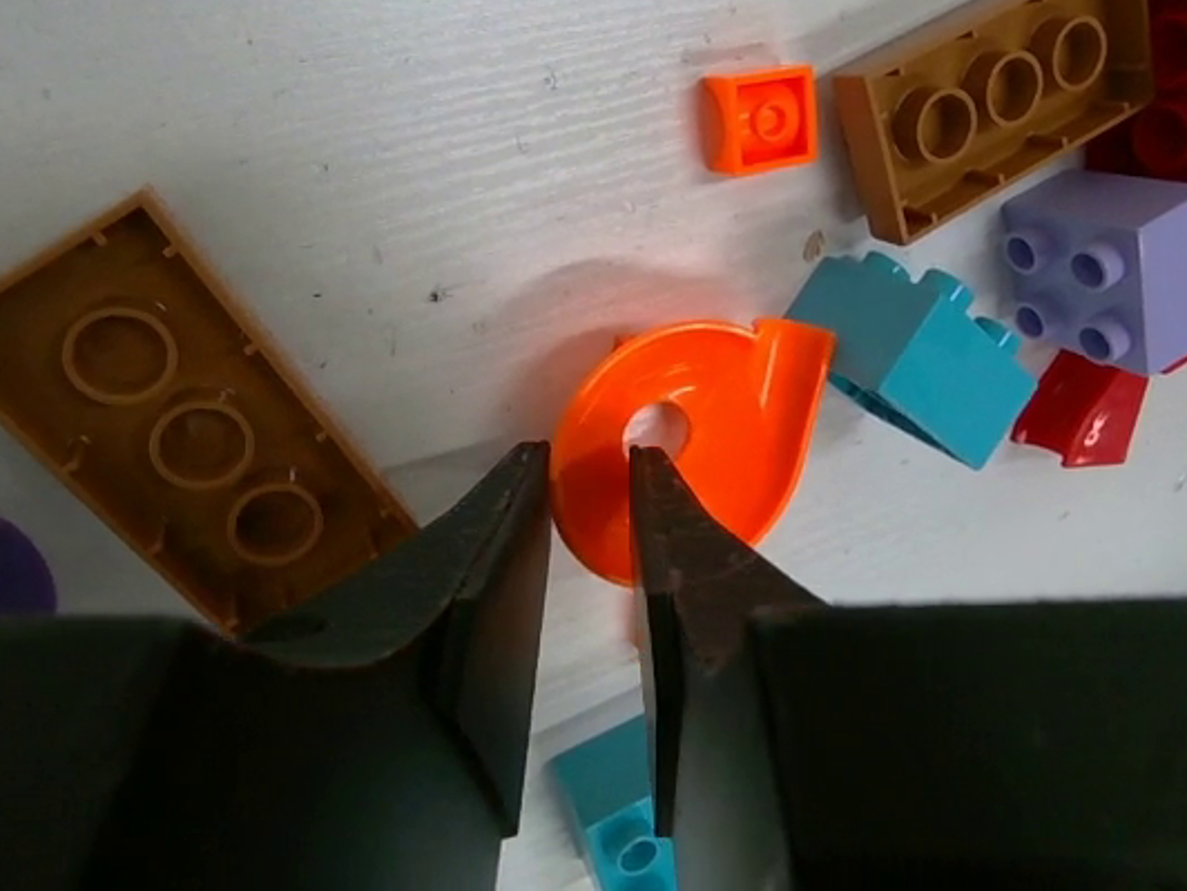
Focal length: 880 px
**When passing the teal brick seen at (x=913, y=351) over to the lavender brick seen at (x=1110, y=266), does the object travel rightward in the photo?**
yes

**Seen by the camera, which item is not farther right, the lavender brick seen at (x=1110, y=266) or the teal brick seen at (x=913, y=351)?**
the teal brick

